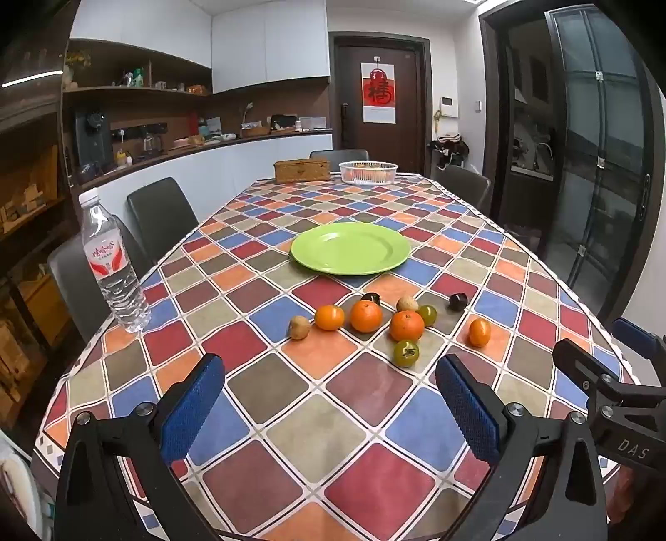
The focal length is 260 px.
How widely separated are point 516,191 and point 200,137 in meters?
2.881

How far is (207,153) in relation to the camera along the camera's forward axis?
150.9 centimetres

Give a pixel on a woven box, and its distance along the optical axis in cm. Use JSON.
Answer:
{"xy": [301, 169], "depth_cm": 106.9}

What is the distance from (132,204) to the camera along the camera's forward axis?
0.811 m

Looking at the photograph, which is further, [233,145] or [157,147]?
[233,145]

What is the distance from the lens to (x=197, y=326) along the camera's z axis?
12.57 inches

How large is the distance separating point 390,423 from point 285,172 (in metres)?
1.102

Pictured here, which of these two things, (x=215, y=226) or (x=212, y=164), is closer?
(x=215, y=226)

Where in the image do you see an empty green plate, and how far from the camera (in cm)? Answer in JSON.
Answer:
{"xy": [351, 248], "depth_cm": 48.8}

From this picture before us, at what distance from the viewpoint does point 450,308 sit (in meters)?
0.331

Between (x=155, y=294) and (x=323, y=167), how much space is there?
91.6 cm

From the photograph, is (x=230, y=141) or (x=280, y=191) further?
(x=230, y=141)

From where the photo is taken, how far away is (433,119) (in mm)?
1953

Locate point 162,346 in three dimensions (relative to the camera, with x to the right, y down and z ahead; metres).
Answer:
(-0.225, 0.086, 0.283)

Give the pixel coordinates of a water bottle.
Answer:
[110,266]

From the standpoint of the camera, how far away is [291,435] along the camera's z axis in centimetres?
19.6

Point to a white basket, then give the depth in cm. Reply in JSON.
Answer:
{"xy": [367, 172], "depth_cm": 96.3}

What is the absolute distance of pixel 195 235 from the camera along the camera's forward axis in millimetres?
626

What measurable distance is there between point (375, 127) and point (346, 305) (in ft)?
8.099

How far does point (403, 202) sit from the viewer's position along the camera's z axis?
0.767 m

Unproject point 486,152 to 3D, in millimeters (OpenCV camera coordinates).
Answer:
(1250, -1045, 1577)
